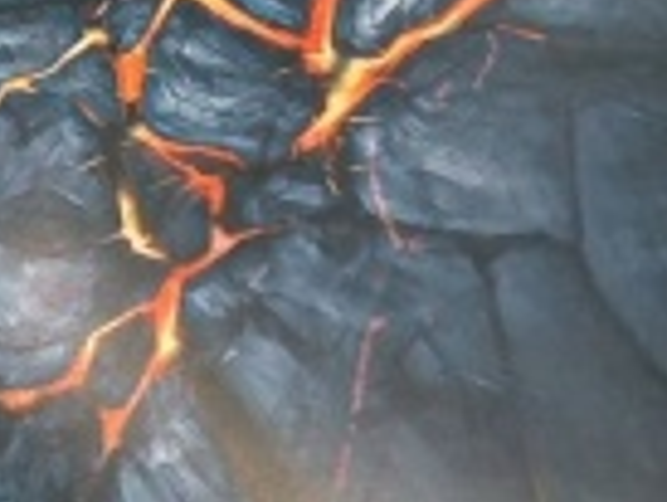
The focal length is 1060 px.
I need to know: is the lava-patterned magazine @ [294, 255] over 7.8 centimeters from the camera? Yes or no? Yes
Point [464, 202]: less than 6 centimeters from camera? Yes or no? No
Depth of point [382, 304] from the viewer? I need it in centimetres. 10.2
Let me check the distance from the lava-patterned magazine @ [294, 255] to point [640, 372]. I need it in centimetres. 3.5
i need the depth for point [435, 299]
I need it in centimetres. 10.2
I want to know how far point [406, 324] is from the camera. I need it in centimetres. 10.1
